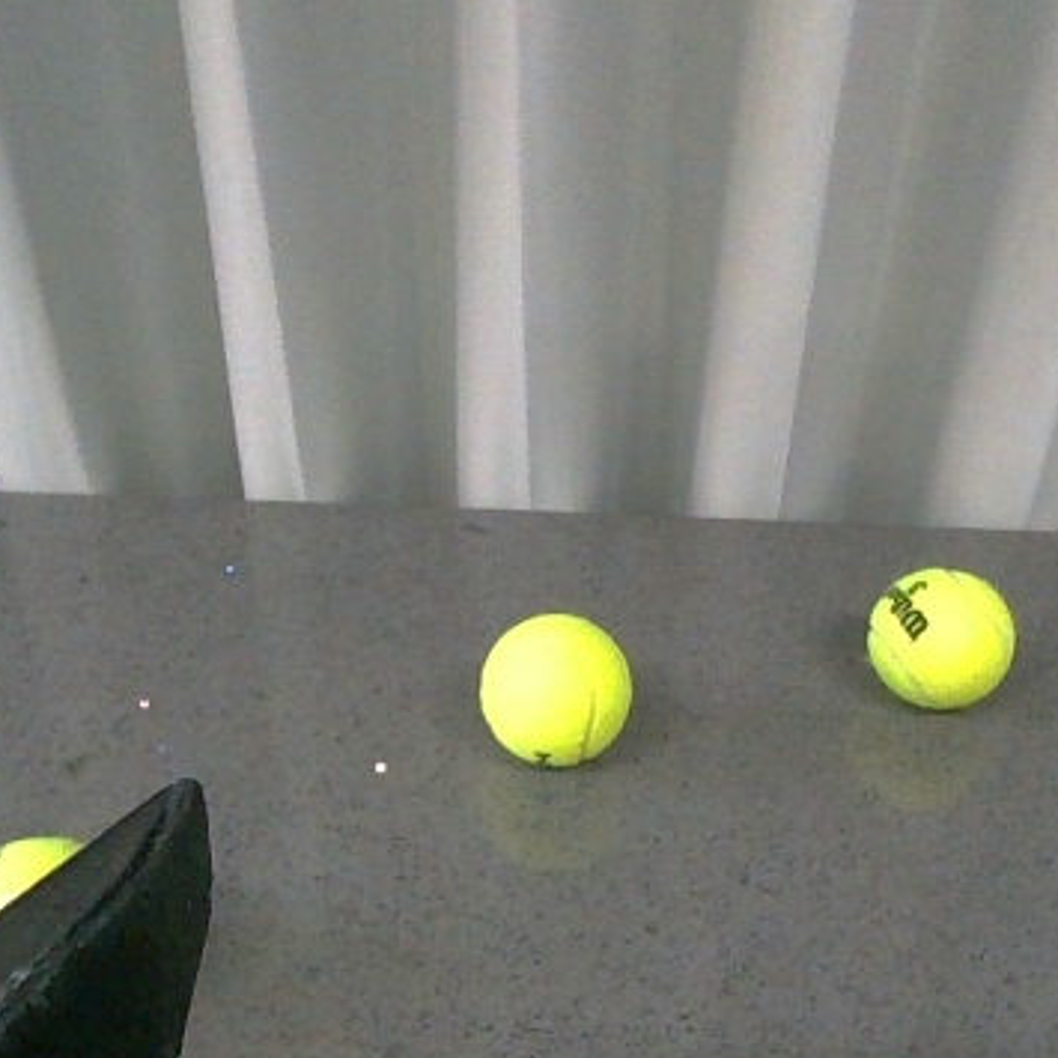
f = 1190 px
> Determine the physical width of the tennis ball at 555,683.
6.5 centimeters
